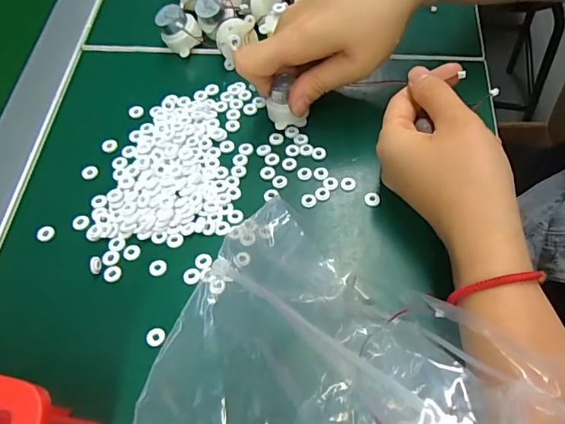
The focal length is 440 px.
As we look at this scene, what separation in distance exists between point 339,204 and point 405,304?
0.09m

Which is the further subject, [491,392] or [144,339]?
[144,339]

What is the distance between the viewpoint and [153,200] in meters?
0.32

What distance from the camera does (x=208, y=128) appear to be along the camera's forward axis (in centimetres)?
34.9

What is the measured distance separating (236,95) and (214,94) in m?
0.02

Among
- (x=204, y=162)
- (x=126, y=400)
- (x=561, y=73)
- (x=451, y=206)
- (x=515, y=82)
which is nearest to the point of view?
(x=451, y=206)

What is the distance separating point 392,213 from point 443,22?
178 millimetres

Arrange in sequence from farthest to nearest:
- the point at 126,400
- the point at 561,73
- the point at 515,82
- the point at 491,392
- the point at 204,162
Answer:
1. the point at 515,82
2. the point at 561,73
3. the point at 204,162
4. the point at 126,400
5. the point at 491,392

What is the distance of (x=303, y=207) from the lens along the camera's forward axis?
0.31 metres

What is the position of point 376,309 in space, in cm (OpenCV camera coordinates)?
(5.9, 6.0, 26.1)

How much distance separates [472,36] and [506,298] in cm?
25.9

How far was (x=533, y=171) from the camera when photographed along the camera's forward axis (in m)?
0.47

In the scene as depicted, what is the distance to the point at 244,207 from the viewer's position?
0.31 m

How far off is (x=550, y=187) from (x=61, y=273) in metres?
0.46

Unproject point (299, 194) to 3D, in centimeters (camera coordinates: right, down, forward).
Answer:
(1.3, -1.2, 31.6)

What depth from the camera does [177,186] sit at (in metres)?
0.32

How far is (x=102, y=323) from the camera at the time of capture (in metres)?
0.28

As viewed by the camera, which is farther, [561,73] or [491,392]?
[561,73]

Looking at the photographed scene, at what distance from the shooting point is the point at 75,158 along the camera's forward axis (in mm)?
349

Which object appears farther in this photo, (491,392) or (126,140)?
(126,140)

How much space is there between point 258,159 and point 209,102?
0.07 meters

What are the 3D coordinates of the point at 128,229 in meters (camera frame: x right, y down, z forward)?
(-0.103, 0.013, 0.308)

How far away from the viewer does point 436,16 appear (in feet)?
1.17
